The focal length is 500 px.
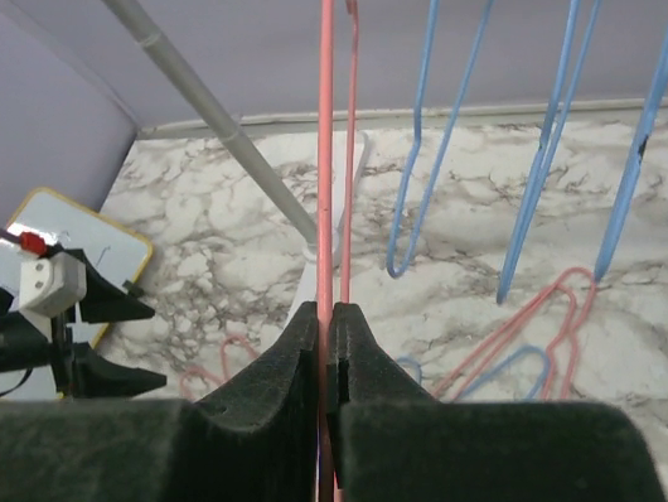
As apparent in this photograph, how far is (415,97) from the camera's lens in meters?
0.732

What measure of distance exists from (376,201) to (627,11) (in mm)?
366

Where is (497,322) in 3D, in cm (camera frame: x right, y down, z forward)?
(18.5, 8.1, 55.7)

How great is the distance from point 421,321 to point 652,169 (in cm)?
32.4

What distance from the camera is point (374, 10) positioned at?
61.3 centimetres

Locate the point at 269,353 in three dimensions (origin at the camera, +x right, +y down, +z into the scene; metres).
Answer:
(-0.013, 0.021, 0.102)

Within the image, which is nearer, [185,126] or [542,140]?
[542,140]

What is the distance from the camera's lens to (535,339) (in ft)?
1.747

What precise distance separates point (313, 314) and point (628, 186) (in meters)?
0.552

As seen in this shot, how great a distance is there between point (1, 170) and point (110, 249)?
222mm

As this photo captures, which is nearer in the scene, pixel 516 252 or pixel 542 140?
pixel 516 252

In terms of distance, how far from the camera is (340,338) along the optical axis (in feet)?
0.362

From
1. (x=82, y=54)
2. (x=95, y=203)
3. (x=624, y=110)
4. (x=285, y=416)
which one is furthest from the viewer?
(x=95, y=203)

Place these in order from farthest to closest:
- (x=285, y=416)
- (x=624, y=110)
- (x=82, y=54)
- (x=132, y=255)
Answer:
(x=82, y=54) → (x=132, y=255) → (x=624, y=110) → (x=285, y=416)

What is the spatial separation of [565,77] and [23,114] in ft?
2.726

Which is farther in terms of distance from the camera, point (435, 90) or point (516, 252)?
point (435, 90)

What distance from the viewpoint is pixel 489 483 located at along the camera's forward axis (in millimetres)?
31

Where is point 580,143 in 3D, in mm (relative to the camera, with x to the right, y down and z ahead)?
(312, -136, 614)

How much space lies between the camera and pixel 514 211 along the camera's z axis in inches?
23.98

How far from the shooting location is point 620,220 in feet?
1.769

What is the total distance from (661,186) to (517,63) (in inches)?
9.02

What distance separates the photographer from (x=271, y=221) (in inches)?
29.75

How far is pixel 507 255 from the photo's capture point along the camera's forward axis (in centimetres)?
57.7
